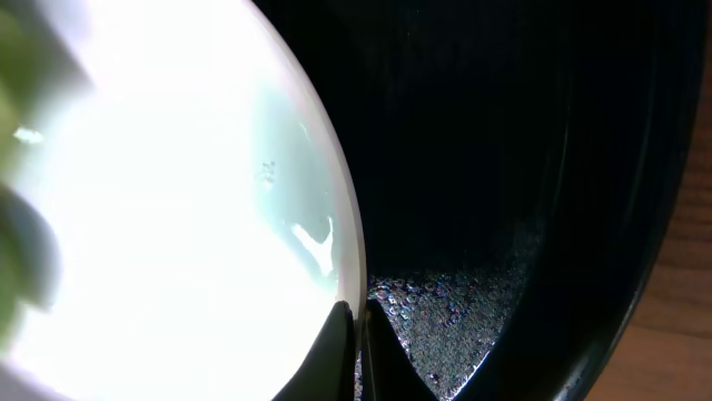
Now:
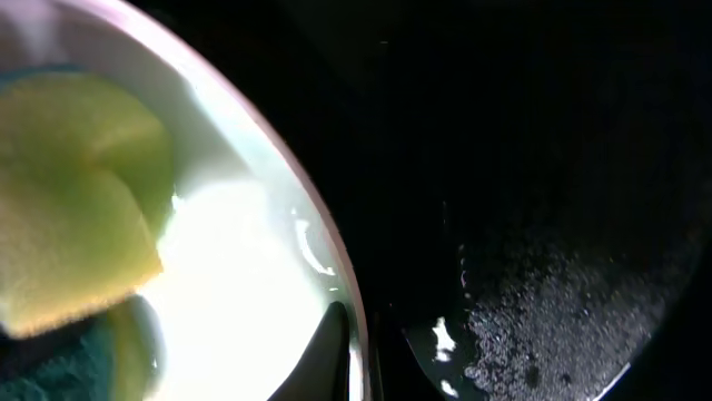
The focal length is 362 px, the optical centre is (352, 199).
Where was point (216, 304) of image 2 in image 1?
[149, 238]
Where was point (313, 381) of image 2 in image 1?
on the gripper
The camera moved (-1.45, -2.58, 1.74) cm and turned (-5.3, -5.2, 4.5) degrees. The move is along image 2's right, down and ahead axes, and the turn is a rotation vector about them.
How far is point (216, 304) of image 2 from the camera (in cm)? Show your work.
Match in image 1: (149, 238)
Lens distortion: small
With the camera's turn undone = (149, 238) rotated by (5.3, 5.2, -4.5) degrees = (194, 217)
Parallax in y = 217 - 304 = -87 px
Pixels from centre = 217 - 199 = 18 px
Depth = (focal length × move down - pixels from centre × move ahead) / parallax = (362 × (-2.58) - 18 × 1.74) / (-87) = (-933.96 - 31.32) / (-87) = -965.28 / (-87) = 11.1 cm
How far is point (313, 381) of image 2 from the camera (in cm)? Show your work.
Match in image 1: it moves with the camera, so can't triangulate
Depth by eye ≈ 5.8 cm
